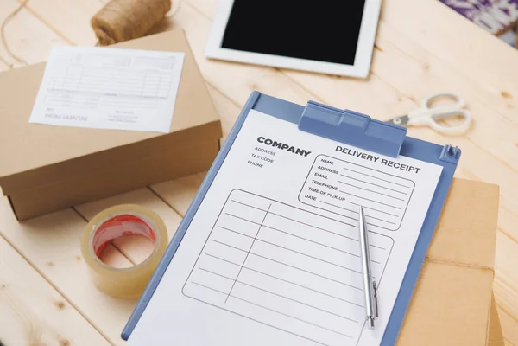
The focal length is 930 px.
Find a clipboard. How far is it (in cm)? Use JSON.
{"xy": [350, 136], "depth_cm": 87.7}
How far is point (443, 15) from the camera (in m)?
1.270
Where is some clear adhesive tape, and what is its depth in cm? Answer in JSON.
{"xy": [117, 229], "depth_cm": 105.0}
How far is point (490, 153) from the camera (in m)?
1.141
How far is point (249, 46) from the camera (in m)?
1.231
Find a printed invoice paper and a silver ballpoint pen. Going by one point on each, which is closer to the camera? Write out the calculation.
Printed invoice paper: pixel (109, 88), depth: about 110.6 cm
Silver ballpoint pen: pixel (367, 273), depth: about 79.8 cm
Depths: 79.8 < 110.6
Closer: silver ballpoint pen
